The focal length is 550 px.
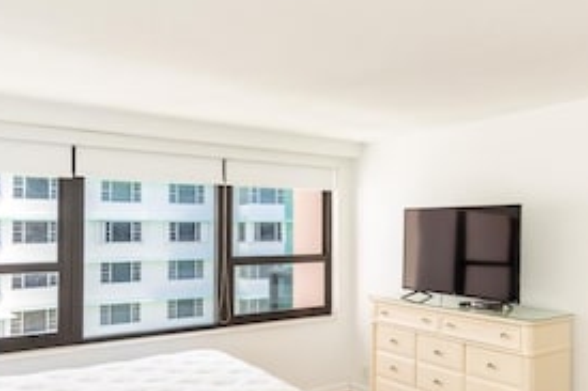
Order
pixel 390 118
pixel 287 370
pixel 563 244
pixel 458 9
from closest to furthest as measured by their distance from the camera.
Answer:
1. pixel 458 9
2. pixel 563 244
3. pixel 390 118
4. pixel 287 370

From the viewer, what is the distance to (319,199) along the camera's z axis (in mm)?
5241

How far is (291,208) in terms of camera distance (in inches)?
202

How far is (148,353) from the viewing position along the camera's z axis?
14.1ft

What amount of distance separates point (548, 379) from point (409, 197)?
1.95 meters

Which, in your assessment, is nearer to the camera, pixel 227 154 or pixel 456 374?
pixel 456 374

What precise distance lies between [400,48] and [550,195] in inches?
63.2

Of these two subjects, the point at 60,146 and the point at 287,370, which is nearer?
the point at 60,146

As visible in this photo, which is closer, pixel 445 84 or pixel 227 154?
pixel 445 84

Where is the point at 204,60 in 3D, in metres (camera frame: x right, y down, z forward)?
(-0.40, -0.65, 2.79)

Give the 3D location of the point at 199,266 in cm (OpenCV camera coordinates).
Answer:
(-72, 59, 469)

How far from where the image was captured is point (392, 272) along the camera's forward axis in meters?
4.72

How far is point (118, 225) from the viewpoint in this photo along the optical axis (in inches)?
173

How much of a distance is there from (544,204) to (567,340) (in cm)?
88

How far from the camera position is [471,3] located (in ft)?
6.30

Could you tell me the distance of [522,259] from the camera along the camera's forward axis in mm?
3523

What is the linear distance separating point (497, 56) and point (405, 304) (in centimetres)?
199

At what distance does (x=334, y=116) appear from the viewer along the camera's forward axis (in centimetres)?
399

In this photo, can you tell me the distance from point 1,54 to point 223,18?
50.6 inches

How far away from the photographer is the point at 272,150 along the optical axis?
4723 millimetres

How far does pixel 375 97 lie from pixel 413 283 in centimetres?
151

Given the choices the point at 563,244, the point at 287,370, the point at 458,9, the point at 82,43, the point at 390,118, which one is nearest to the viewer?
the point at 458,9

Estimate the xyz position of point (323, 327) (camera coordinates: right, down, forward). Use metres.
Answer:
(0.32, 1.23, 5.04)
